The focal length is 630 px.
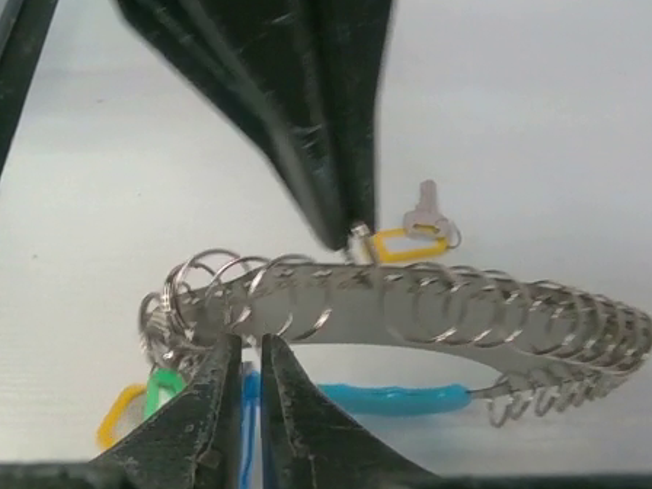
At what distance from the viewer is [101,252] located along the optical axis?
1.057 ft

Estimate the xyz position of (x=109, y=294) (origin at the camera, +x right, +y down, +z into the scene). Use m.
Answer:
(-0.109, 0.025, 0.303)

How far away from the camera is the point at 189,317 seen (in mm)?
147

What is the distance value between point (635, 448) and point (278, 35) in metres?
0.260

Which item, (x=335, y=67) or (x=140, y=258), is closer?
(x=335, y=67)

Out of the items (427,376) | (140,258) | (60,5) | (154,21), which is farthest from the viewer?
(60,5)

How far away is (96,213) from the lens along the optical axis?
34.2 centimetres

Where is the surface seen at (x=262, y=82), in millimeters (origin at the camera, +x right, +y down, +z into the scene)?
(-11, -27, 106)

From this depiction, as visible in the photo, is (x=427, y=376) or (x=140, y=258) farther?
(x=140, y=258)

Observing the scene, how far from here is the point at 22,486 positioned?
0.101ft

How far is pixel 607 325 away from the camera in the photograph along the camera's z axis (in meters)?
0.191

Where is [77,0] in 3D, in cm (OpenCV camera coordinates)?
(-20.7, -20.3, 51.0)

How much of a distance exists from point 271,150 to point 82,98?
0.322 metres

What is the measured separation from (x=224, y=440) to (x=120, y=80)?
40.0 centimetres

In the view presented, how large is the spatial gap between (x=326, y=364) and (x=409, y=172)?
0.154 m

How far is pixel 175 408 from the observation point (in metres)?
0.096

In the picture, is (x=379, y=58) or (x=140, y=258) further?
(x=140, y=258)

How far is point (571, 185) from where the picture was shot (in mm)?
407

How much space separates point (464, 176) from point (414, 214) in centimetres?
5.4

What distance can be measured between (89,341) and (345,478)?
24.1 centimetres

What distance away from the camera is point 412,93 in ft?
1.512

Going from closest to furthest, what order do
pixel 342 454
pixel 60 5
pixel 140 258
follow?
pixel 342 454 < pixel 140 258 < pixel 60 5

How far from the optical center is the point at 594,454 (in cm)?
27.7
